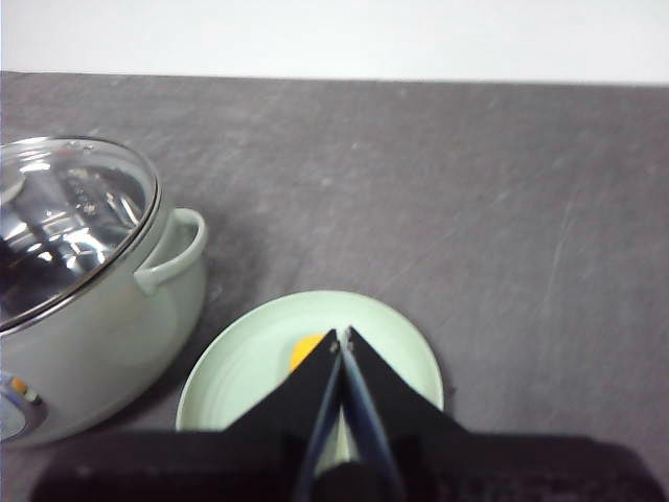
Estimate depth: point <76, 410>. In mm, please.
328 millimeters.

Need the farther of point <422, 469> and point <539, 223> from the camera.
Point <539, 223>.

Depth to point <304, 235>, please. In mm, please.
519 millimeters.

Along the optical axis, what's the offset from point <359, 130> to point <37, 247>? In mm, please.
-242 millimeters.

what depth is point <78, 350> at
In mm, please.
307 millimeters.

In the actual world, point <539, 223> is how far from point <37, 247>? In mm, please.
484 millimeters.

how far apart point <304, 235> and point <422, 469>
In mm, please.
468 millimeters.

